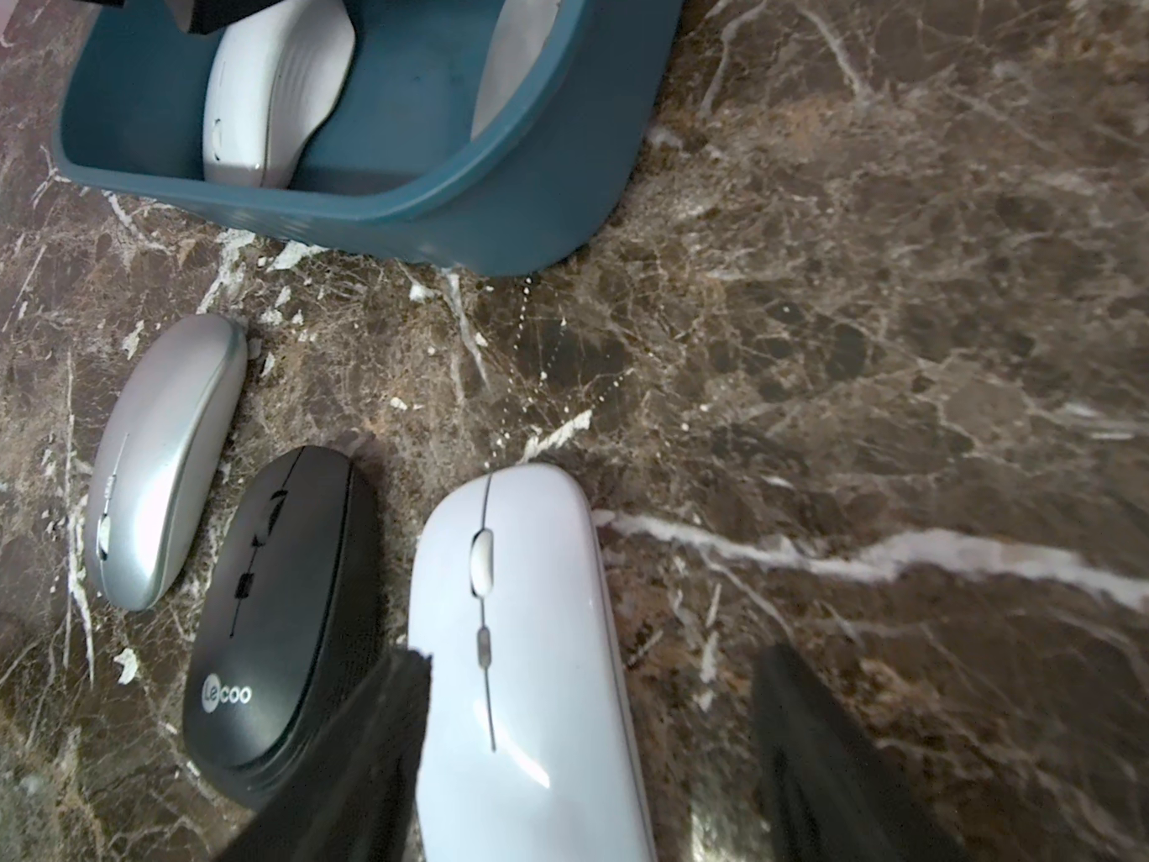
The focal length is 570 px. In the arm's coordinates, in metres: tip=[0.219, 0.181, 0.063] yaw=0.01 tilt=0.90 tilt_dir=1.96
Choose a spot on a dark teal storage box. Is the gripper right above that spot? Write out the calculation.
Dark teal storage box: pixel (405, 191)
Spot straight below the gripper: (676, 651)
Offset right in the image ≈ -0.035 m
Offset up in the image ≈ 0.090 m
Image right, in the arm's axes = (cos(yaw), sin(yaw)) = (cos(0.01), sin(0.01)) = (1.000, 0.010)
Image up, in the arm's axes = (-sin(yaw), cos(yaw)) = (-0.010, 1.000)
Move = offset right · image right + offset up · image up = -0.035 · (1.000, 0.010) + 0.090 · (-0.010, 1.000) = (-0.036, 0.090) m
New position = tip + move = (0.219, 0.181) + (-0.036, 0.090) = (0.183, 0.271) m
Length of the move = √((-0.036)² + 0.090²) = 0.097 m
Lined up (within 0.02 m)? 0.097 ≥ 0.02, so no
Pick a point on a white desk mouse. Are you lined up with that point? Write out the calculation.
White desk mouse: pixel (528, 762)
Spot straight below the gripper: (676, 651)
Offset right in the image ≈ -0.027 m
Offset up in the image ≈ -0.020 m
Image right, in the arm's axes = (cos(yaw), sin(yaw)) = (cos(0.01), sin(0.01)) = (1.000, 0.010)
Image up, in the arm's axes = (-sin(yaw), cos(yaw)) = (-0.010, 1.000)
Move = offset right · image right + offset up · image up = -0.027 · (1.000, 0.010) + (-0.020) · (-0.010, 1.000) = (-0.027, -0.020) m
New position = tip + move = (0.219, 0.181) + (-0.027, -0.020) = (0.192, 0.161) m
Length of the move = √((-0.027)² + (-0.020)²) = 0.034 m
Lined up (within 0.02 m)? 0.034 ≥ 0.02, so no
